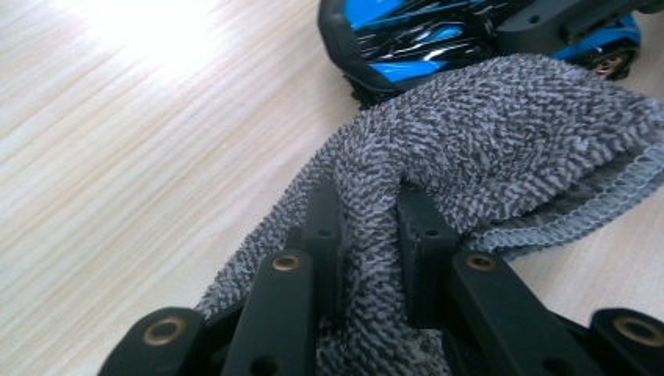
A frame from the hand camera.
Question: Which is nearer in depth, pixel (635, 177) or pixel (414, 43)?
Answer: Pixel (635, 177) is in front.

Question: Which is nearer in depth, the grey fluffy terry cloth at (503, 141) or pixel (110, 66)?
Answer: The grey fluffy terry cloth at (503, 141) is in front.

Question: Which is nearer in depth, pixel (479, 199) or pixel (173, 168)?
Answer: Pixel (479, 199) is in front.

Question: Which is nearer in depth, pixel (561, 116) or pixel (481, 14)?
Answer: Pixel (561, 116) is in front.

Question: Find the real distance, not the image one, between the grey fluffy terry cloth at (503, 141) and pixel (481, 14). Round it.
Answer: Close to 8 centimetres.

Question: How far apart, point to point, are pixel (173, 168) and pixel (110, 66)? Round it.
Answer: Somewhere around 7 centimetres.

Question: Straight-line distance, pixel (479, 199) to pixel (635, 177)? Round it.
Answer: It comes to 3 centimetres.

